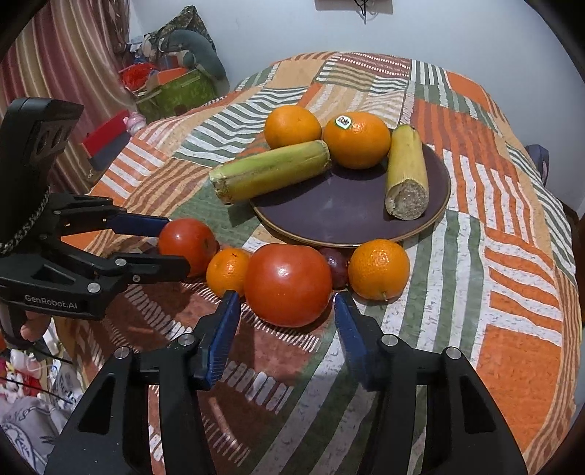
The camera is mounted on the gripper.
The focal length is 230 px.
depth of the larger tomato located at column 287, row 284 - 0.11 meters
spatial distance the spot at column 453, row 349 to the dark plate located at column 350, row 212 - 0.14 meters
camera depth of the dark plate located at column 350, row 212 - 0.18 meters
